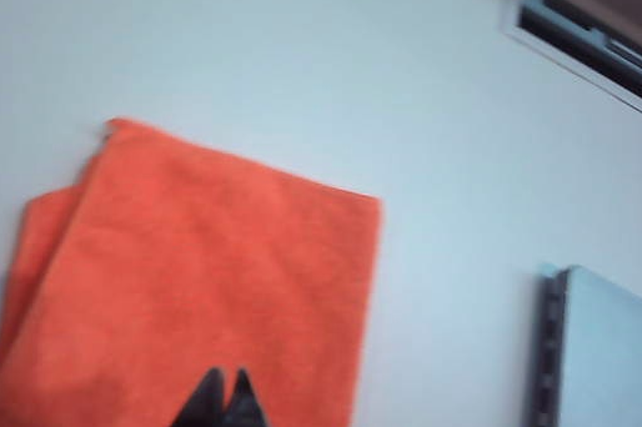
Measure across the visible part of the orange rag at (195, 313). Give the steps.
Physical size ≈ 16.6 cm
Opposite edges: (12, 270), (358, 352)
Apparent size = √((358 − 12)² + (352 − 270)²) = 356 px
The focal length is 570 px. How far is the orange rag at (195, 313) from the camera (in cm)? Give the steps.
Depth = focal length × physical size ÷ apparent size = 570 × 16.6 ÷ 356 = 26.6 cm
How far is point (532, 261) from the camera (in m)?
0.372
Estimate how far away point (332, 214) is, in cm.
30.8
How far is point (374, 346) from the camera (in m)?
0.309
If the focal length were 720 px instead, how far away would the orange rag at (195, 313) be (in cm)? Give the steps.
Depth = focal length × physical size ÷ apparent size = 720 × 16.6 ÷ 356 = 33.6 cm
